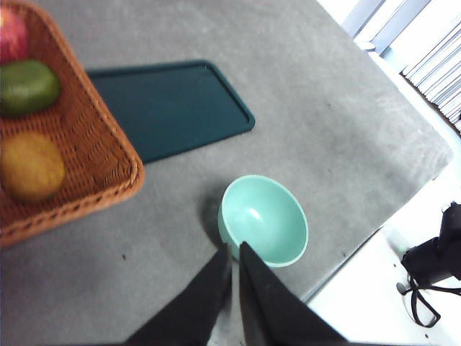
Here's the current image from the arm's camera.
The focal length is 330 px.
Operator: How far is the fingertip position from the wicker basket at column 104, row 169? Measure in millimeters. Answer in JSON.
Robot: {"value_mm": 284}
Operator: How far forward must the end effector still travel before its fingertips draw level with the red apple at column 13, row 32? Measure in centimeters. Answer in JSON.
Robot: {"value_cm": 27.8}
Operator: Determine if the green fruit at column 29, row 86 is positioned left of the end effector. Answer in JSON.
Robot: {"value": true}
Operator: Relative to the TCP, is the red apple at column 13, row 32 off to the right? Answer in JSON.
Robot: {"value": false}
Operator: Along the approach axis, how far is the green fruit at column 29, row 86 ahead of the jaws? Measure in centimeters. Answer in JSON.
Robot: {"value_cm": 25.3}
